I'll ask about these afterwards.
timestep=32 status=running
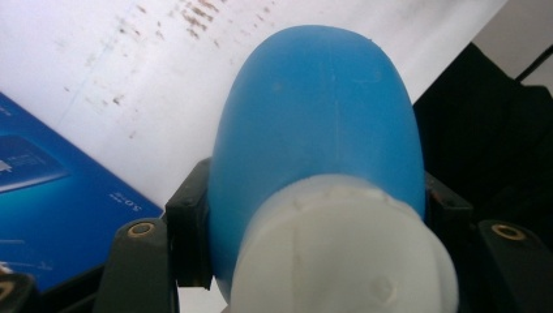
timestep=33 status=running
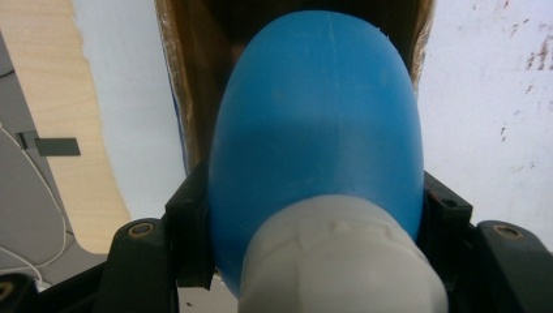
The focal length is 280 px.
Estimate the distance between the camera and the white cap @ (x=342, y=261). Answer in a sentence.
The white cap @ (x=342, y=261) appears at a camera distance of 5.1 centimeters.
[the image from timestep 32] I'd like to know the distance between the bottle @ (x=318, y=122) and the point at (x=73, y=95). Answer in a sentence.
Measured in 3D, the distance from the bottle @ (x=318, y=122) to the point at (x=73, y=95) is 36.9 centimeters.
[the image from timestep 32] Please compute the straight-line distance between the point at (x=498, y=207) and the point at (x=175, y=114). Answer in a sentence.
Going straight from the point at (x=498, y=207) to the point at (x=175, y=114) covers 48.9 centimeters.
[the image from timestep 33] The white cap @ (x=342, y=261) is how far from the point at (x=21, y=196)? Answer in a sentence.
The vector from the point at (x=21, y=196) to the white cap @ (x=342, y=261) has a length of 161.8 centimeters.
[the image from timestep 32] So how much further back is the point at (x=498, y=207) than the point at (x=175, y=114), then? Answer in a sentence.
The extra depth of the point at (x=498, y=207) over the point at (x=175, y=114) is 9.7 centimeters.
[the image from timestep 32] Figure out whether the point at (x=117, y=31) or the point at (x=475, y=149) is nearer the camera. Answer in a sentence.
Of the point at (x=475, y=149) and the point at (x=117, y=31), the lower depth value goes to the point at (x=117, y=31).
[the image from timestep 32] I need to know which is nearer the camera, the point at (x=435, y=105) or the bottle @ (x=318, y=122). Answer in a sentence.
In the depth comparison of the point at (x=435, y=105) and the bottle @ (x=318, y=122), the closer one is the bottle @ (x=318, y=122).
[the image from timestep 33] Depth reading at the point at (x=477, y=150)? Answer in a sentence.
By my estimate, the point at (x=477, y=150) is 31.5 centimeters from the camera.
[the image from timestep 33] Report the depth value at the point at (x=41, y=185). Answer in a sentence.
The point at (x=41, y=185) is at a depth of 119.5 centimeters.
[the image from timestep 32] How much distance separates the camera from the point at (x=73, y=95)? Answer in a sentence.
Looking through the camera, the point at (x=73, y=95) is about 33.4 centimeters away.
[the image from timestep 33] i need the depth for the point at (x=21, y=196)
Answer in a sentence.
Along the camera's viewing axis, the point at (x=21, y=196) is 121.5 centimeters out.
